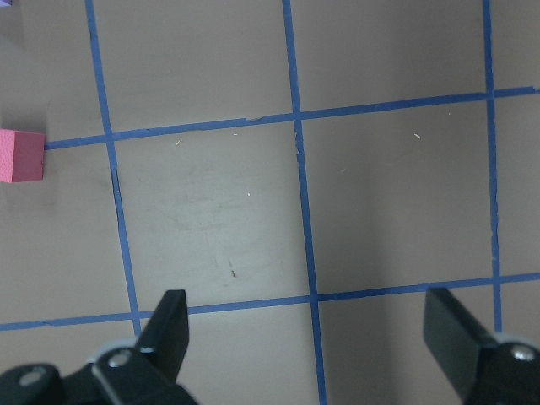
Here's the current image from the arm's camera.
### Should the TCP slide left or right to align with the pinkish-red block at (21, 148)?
Hmm, left.

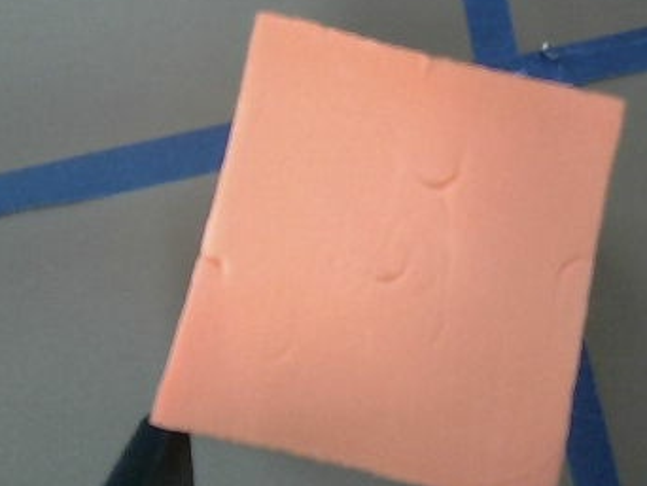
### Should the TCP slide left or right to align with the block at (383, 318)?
Hmm, left.

